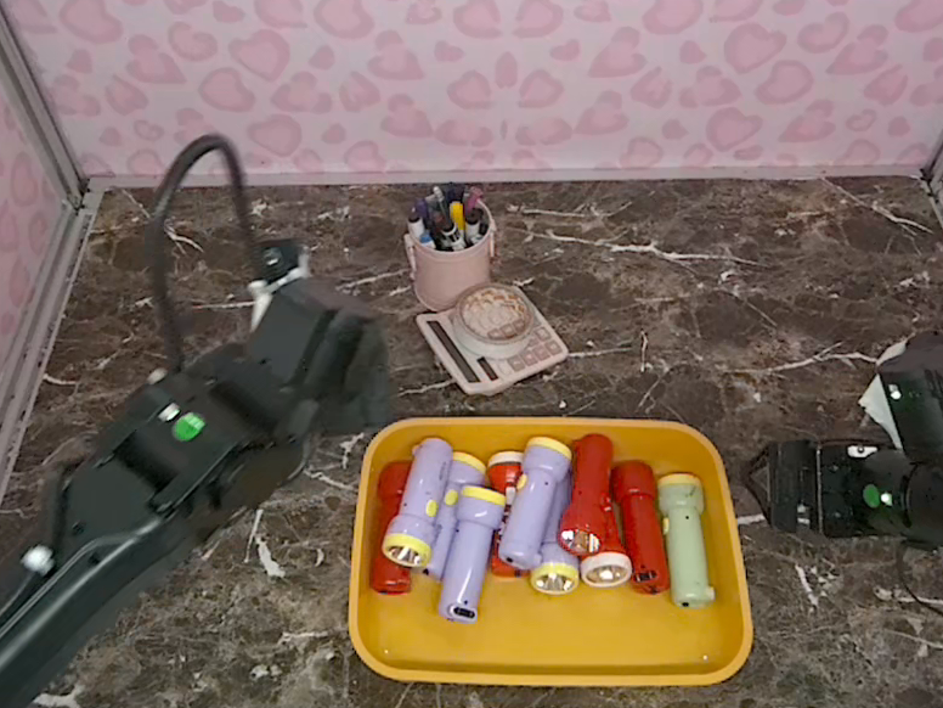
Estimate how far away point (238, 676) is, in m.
0.83
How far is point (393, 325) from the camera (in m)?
1.08
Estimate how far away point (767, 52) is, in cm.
112.4
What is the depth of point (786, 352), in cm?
105.5
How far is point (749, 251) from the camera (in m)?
1.15
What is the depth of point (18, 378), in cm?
108.1
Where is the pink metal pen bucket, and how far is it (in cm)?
(446, 282), 106.6 cm
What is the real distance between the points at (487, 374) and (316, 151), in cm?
42.5
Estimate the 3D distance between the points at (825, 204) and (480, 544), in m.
0.67
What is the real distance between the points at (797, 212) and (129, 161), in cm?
90.4
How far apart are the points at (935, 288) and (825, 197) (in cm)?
18.2
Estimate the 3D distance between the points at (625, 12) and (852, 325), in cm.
45.8
